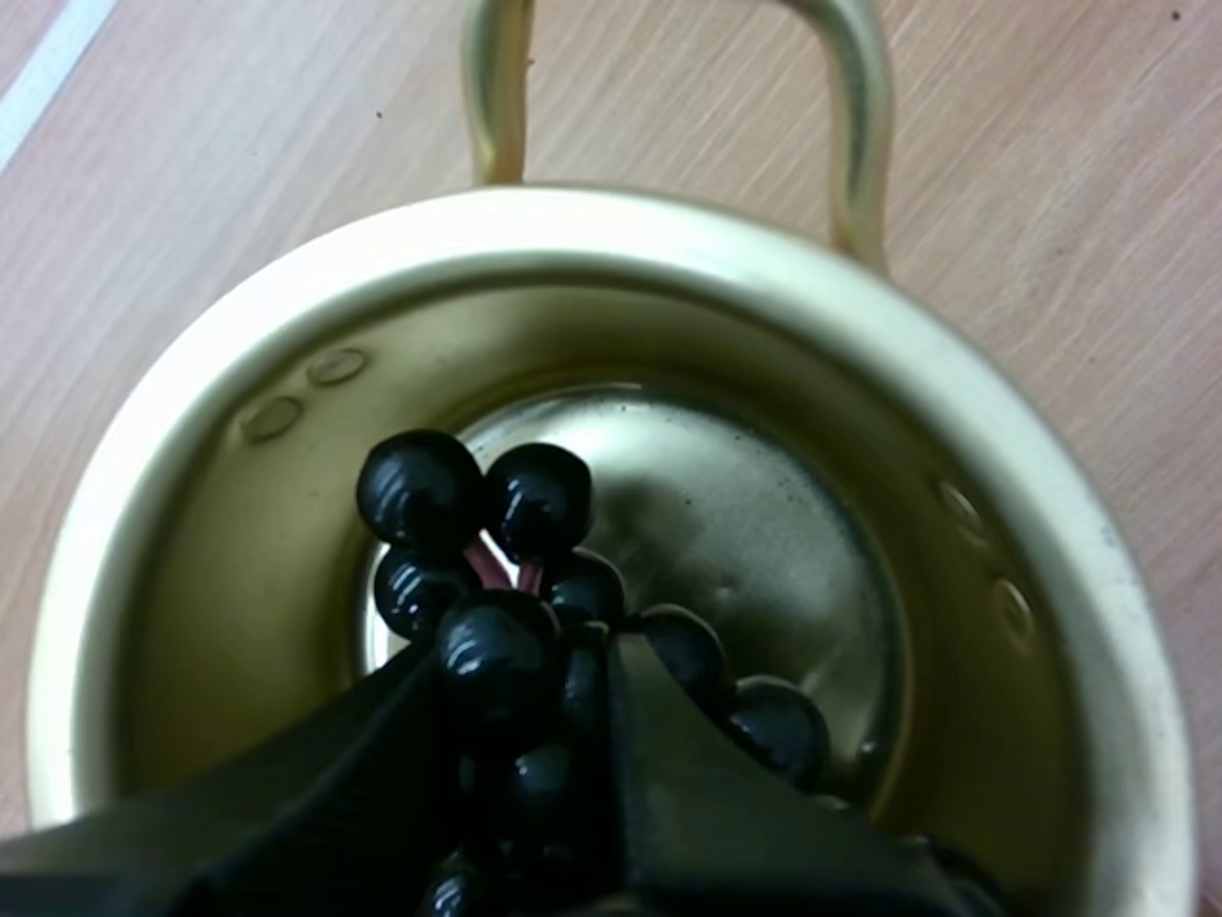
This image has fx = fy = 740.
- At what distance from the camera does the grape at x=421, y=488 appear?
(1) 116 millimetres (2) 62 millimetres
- (1)
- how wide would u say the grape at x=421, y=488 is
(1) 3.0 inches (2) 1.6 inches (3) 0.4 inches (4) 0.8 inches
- (4)
